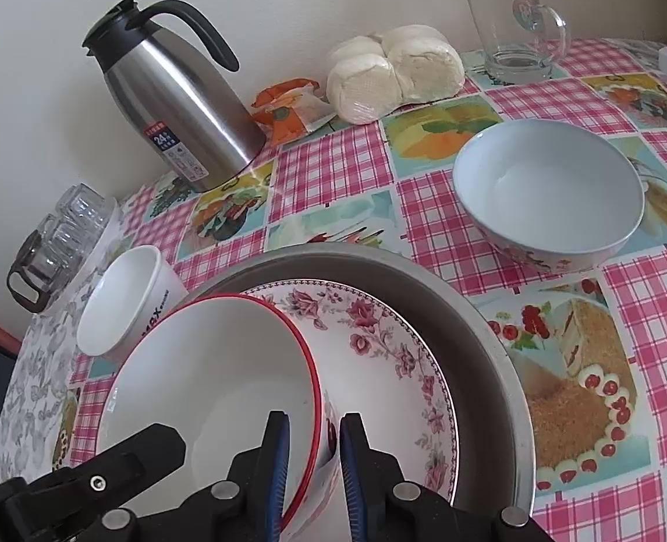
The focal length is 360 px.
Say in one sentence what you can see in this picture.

A dark gripper is at a red-rimmed white bowl over a metal basin, on a table with a colourful patterned cloth.

If I'm looking through this camera, how far away is the point near (121,303)?

around 320 millimetres

Is the round bowl near (549,198) located more distant from the camera compared to point (535,262)? Answer yes or no.

yes

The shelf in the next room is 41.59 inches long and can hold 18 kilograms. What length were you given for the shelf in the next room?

The shelf in the next room is 41.59 inches long.

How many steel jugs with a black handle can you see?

Just one

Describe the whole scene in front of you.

A table is covered with a pink checked cloth printed with pictures of food, and a metal basin on it holds a flowered plate and a red-rimmed bowl near your gripper. Around the basin are a pale bowl, a small white container and a steel jug with a black handle. Further back, by a plain wall, are some white rounded items in clear plastic, an orange packet and some glassware.

